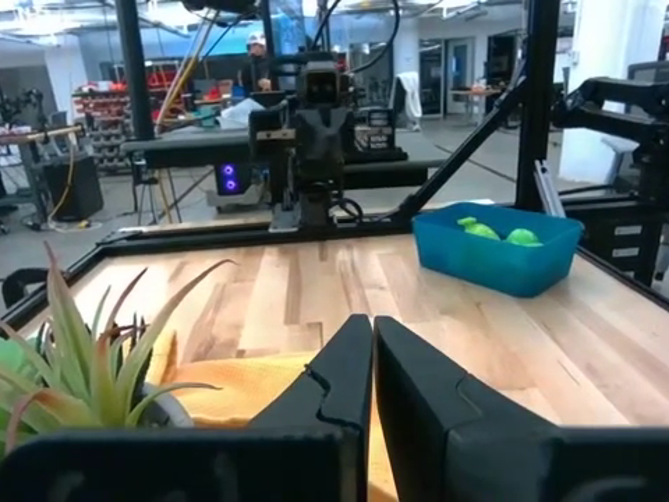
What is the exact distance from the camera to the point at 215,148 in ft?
3.606

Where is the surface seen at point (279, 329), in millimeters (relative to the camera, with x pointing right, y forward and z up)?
(-64, 523, -91)

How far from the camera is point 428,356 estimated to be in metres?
0.081

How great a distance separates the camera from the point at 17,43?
3.804 m

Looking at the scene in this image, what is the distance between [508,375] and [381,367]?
0.384 meters

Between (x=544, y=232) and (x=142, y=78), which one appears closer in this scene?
(x=544, y=232)

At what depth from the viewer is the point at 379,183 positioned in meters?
0.905

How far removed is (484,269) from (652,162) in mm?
425

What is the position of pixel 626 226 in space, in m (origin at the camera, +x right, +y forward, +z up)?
(0.521, 0.805, 0.043)

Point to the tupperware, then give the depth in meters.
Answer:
(496,247), 0.558 meters

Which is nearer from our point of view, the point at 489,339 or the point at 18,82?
the point at 489,339

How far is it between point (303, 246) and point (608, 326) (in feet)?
1.475

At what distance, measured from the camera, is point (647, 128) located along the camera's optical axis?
762mm

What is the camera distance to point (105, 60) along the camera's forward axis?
4.063 m

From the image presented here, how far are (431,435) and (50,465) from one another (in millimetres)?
46

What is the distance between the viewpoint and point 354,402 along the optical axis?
2.54 inches

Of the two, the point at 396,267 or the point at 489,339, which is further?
the point at 396,267

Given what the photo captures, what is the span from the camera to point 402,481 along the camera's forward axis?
7.9 centimetres
